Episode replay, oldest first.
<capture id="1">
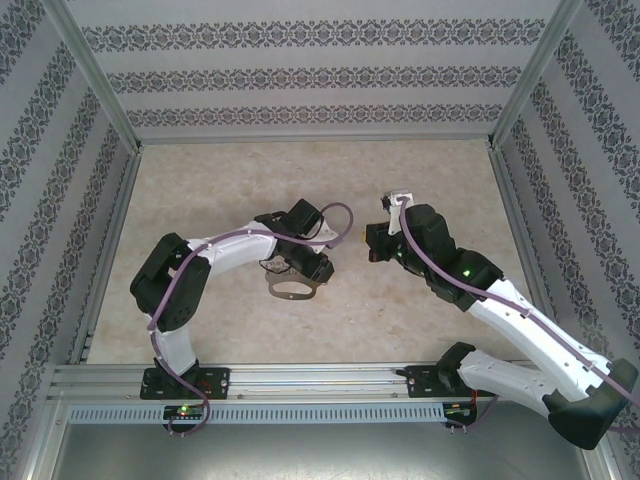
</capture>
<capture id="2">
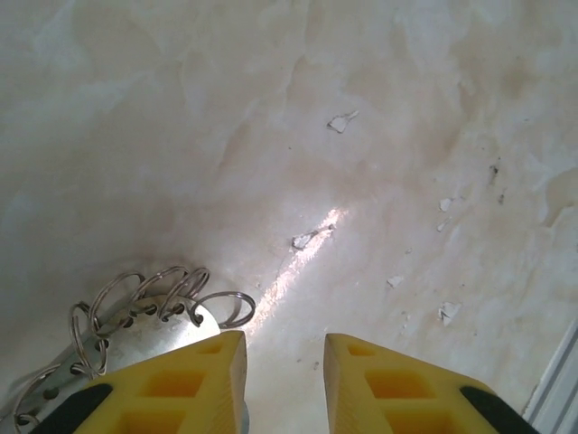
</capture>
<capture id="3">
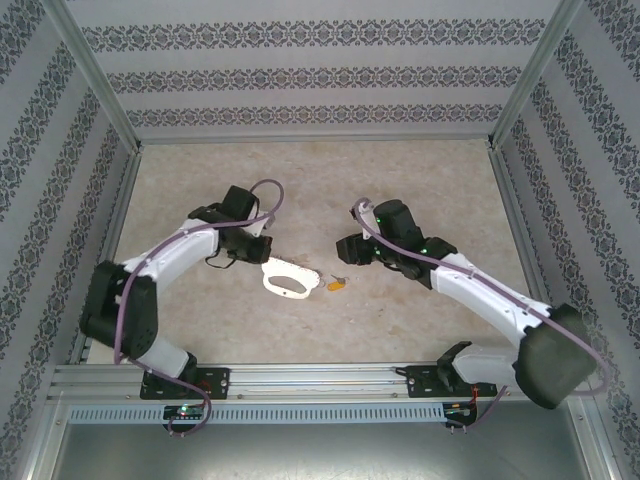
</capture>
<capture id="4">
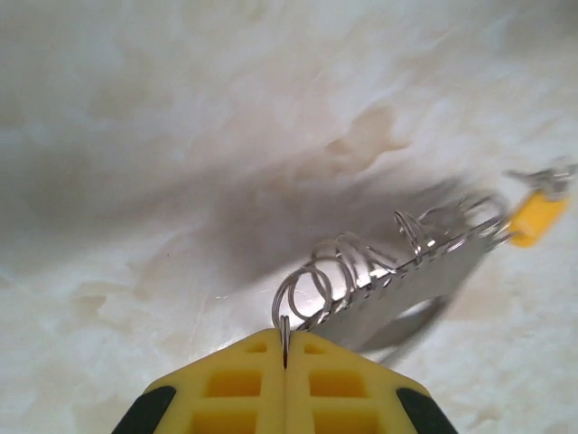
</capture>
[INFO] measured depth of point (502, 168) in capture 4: 0.203 meters
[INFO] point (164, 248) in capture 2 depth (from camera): 0.125 meters
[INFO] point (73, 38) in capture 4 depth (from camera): 0.140 meters
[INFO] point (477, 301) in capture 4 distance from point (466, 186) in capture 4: 0.070 meters
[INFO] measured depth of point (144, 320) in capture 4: 0.161 meters
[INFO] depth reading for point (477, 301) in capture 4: 0.211 meters
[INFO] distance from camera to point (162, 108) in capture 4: 0.151 meters
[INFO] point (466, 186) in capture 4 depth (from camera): 0.198 meters
